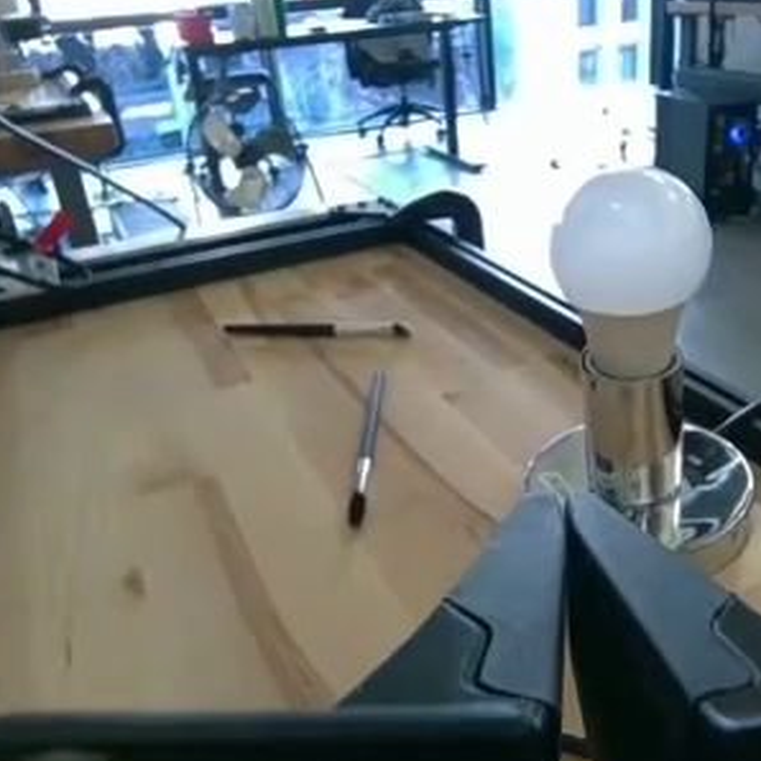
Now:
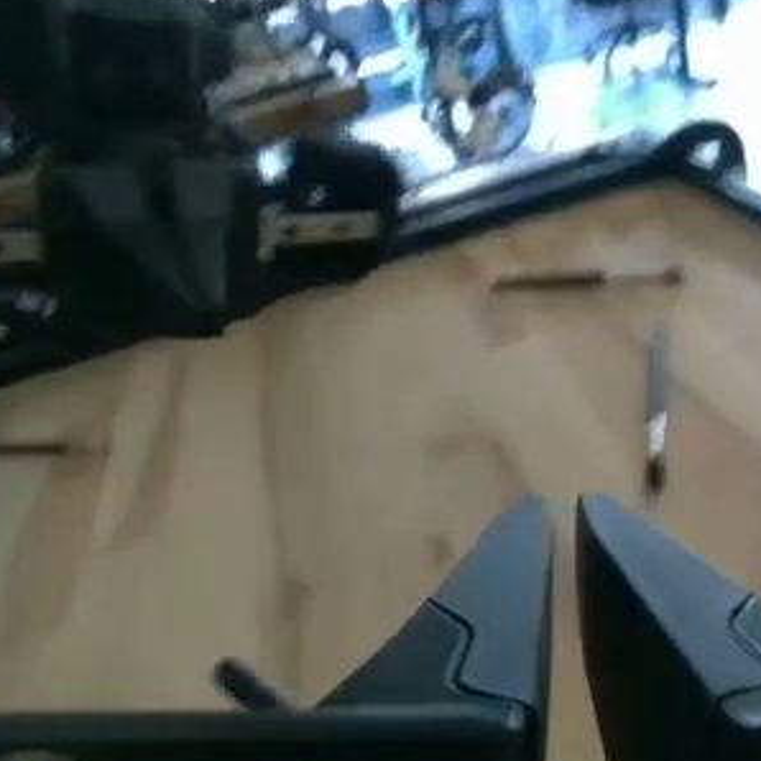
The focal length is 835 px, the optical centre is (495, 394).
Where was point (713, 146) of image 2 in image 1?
[450, 215]
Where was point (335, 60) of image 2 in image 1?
[89, 96]
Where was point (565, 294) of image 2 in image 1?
[293, 343]
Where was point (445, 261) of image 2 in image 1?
[179, 305]
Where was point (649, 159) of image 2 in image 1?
[389, 223]
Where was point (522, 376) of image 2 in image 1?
[241, 418]
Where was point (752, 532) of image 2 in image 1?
[438, 561]
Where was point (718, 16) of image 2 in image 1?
[486, 109]
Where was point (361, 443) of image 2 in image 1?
[60, 479]
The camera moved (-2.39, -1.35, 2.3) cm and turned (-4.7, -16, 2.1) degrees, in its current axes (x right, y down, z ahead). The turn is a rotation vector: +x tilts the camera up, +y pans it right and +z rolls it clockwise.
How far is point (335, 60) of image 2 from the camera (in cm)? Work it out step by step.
Match in image 1: (89, 96)
Lens distortion: small
With the camera's turn undone = (89, 96) rotated by (4.7, 16, -2.1) degrees = (330, 58)
Disparity in x = 330 - 335 = -5 px, too small to triangulate
Depth by eye ~ 181.6 cm
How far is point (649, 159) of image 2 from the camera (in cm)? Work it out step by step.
Match in image 1: (389, 223)
Lens distortion: small
With the camera's turn undone = (389, 223) rotated by (4.7, 16, -2.1) degrees = (616, 149)
Disparity in x = 616 - 649 = -33 px
Pixels from centre = 616 - 495 = 121 px
Depth = (focal length * move right - pixels from centre * move ahead) / disparity = (835 * (-2.39) - 121 * 2.3) / (-33) = (-1995.65 - 278.3) / (-33) = -2273.95 / (-33) = 68.9 cm
